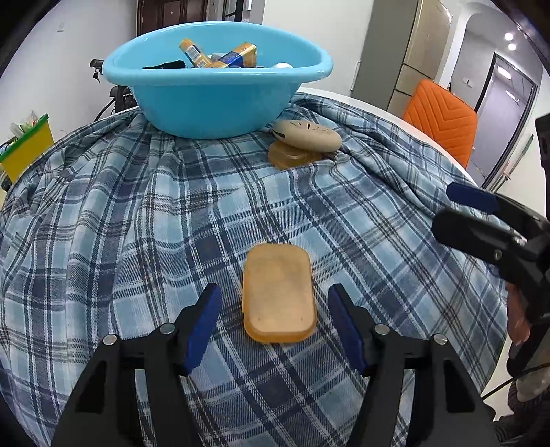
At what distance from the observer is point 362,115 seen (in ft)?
1.082

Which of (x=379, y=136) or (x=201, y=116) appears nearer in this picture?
(x=201, y=116)

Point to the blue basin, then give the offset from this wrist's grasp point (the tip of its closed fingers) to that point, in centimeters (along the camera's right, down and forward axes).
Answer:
[213, 89], offset (-5.4, -16.2, 2.1)

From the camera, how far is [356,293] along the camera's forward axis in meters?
0.139

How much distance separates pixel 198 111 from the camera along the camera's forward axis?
18.1 centimetres

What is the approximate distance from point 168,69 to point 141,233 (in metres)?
0.132

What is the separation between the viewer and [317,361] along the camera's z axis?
108 millimetres

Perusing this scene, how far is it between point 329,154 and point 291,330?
185 millimetres

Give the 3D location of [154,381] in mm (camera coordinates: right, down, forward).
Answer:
(-37, 46, 45)

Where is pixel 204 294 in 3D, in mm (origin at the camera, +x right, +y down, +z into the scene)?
(-36, 32, 101)

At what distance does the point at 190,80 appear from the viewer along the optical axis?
12.1 centimetres

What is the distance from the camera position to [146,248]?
0.123 meters

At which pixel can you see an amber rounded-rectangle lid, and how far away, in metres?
(277, 291), 0.113 metres

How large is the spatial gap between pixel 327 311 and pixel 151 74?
22.4 cm

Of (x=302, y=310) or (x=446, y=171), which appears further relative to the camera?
(x=446, y=171)

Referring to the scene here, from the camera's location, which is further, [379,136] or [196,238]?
[379,136]

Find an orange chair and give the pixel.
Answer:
(442,117)

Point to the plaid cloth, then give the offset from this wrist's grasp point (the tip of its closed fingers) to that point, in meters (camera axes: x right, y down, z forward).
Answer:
(138, 224), offset (-0.098, -0.041, -0.001)

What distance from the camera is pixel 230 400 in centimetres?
8.6

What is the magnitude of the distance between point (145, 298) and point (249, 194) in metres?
0.113

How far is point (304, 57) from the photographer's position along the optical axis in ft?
0.778
